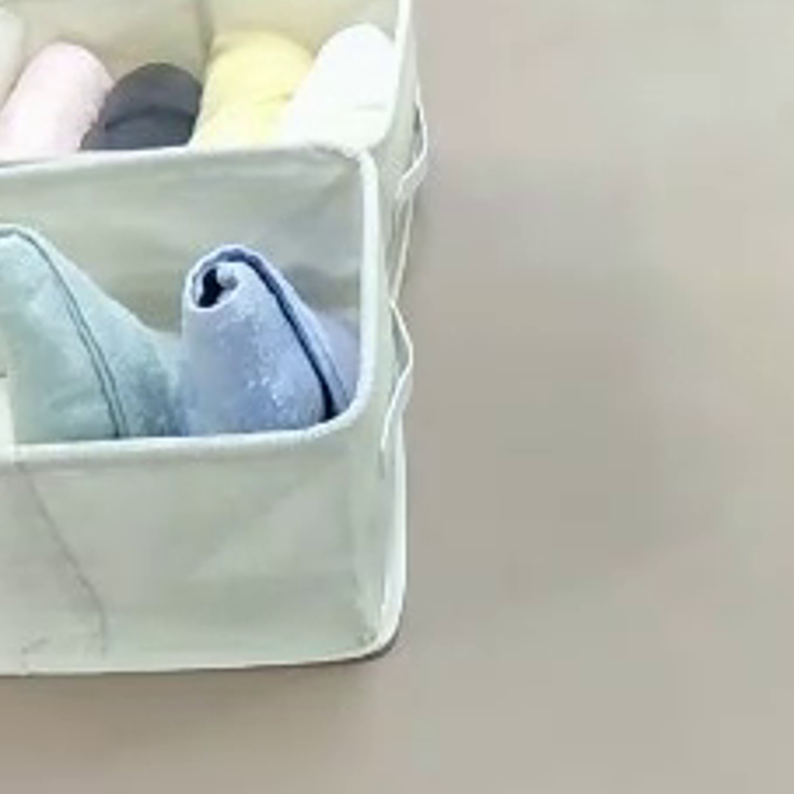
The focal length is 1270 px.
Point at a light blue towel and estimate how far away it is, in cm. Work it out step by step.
Pixel: (271, 365)
Edge pixels: (269, 264), (269, 428)
Apparent size = 428 - 264 = 164 px
Physical size: about 6.5 cm
Distance from the camera = focal length * physical size / apparent size = 1270 * 6.5 / 164 = 50.3 cm
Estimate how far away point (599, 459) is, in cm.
64.6
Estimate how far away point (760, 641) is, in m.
0.564
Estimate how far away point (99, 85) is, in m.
0.803
